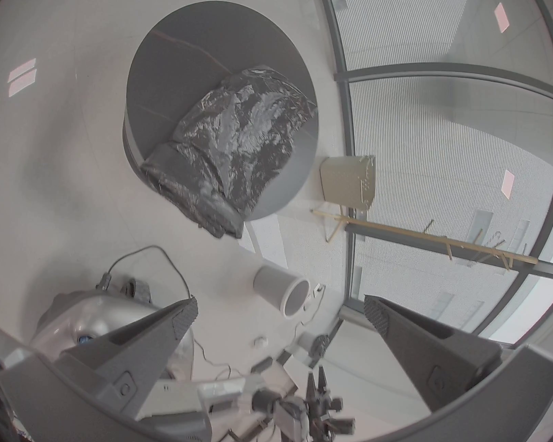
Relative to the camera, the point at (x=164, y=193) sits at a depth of 8.9 in.
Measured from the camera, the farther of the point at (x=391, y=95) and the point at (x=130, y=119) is the point at (x=391, y=95).
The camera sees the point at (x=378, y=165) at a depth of 56.9 in.
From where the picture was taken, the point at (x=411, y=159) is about 48.0 in away.
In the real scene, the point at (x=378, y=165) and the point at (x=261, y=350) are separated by 72.7 in, point to point.
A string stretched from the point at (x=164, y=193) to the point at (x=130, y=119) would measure 4.5 in.
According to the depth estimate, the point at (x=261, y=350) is 46.0 in from the camera.
